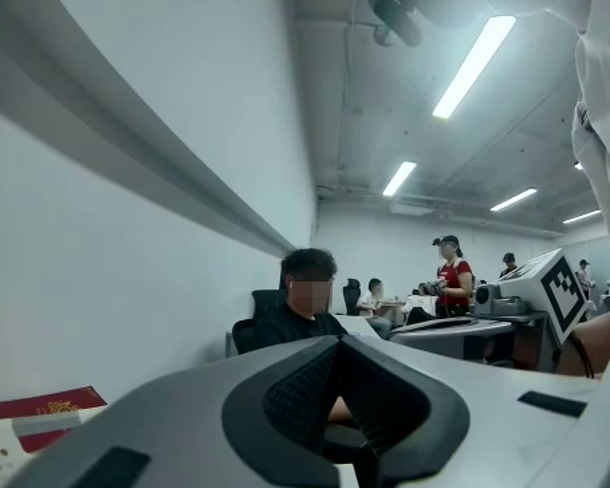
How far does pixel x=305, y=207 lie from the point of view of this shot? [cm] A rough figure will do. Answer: Roughly 289 centimeters.
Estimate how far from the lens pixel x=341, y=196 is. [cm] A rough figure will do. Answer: Roughly 452 centimeters.
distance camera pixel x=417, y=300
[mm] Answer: Roughly 3011 millimeters.
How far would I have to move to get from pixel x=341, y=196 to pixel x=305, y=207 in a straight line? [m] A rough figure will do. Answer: Roughly 1.92 meters.
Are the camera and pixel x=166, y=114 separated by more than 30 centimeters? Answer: Yes.
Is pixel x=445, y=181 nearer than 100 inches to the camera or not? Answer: No.
